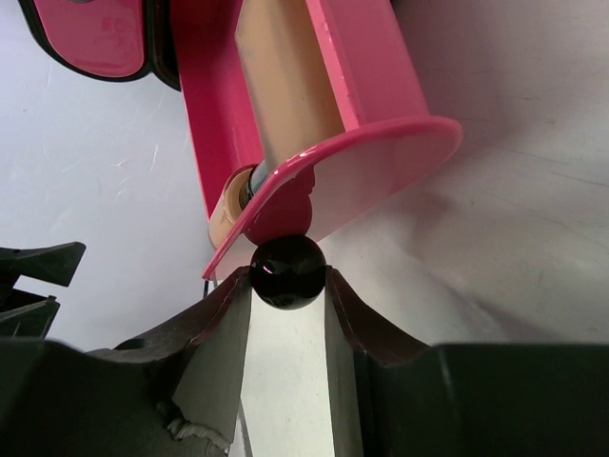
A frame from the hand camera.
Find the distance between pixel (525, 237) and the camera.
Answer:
About 11.8 centimetres
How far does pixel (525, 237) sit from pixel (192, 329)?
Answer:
About 10.4 centimetres
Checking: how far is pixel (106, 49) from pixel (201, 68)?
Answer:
About 5.7 centimetres
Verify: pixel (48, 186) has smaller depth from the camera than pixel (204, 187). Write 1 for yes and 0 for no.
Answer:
0
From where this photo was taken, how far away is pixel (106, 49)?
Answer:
About 21.9 centimetres
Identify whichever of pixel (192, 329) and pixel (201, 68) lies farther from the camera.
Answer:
Pixel (201, 68)
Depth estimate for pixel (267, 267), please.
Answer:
About 13.7 centimetres
